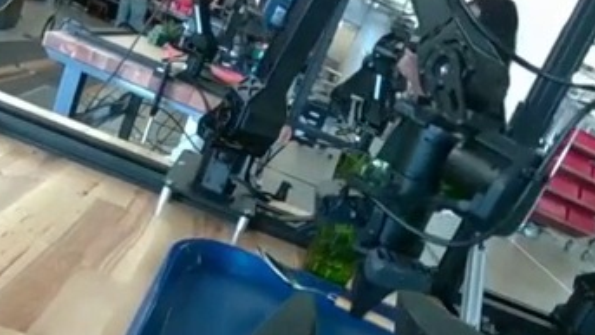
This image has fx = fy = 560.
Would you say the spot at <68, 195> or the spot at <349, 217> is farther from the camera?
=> the spot at <68, 195>
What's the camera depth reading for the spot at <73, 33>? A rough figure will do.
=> 177 centimetres
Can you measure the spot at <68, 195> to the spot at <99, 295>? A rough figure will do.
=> 20 centimetres
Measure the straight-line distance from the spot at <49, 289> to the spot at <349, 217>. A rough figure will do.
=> 27 centimetres
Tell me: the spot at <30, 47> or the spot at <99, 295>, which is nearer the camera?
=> the spot at <99, 295>
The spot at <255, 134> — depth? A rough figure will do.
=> 74 centimetres
